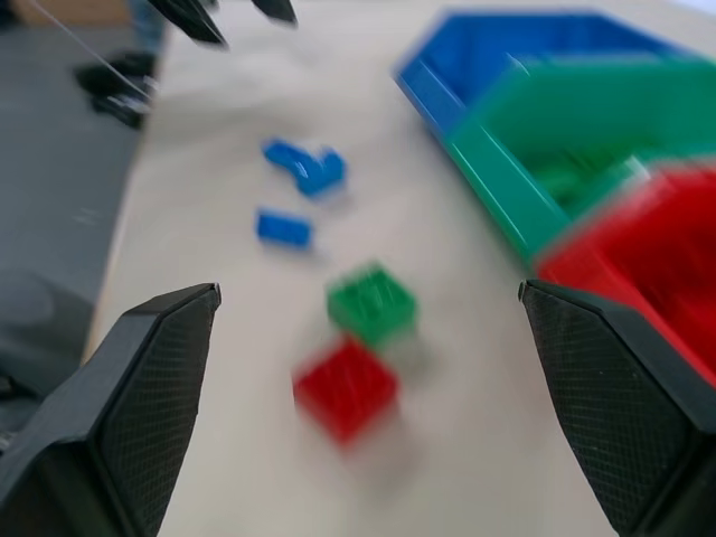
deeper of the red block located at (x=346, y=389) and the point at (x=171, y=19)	The point at (x=171, y=19).
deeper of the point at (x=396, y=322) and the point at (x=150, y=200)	The point at (x=150, y=200).
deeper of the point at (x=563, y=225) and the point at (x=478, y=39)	The point at (x=478, y=39).
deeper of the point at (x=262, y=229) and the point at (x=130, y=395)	The point at (x=262, y=229).
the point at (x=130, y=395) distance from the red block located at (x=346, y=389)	11 cm.
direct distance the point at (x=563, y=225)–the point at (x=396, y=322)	9 cm.
